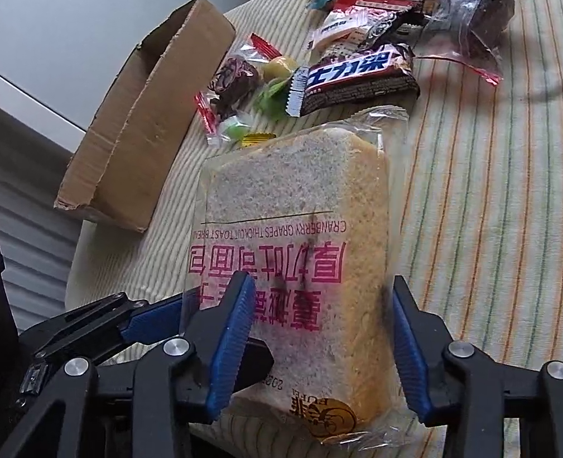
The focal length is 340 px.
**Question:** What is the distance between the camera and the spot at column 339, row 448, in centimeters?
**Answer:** around 13 cm

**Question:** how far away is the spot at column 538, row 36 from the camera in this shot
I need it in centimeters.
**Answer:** around 13 cm

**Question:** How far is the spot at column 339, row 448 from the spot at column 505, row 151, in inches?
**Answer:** around 6 in

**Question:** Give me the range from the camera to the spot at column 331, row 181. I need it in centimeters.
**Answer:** around 11 cm

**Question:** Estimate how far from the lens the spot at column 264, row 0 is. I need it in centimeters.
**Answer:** around 34 cm

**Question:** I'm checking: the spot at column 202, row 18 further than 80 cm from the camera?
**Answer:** no

